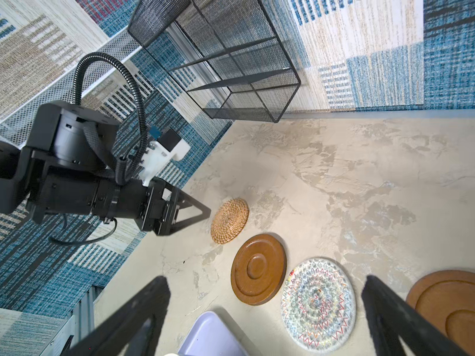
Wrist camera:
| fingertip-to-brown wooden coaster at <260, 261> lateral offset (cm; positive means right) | -1.2 |
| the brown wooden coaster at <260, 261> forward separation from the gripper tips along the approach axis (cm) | 19.4 |
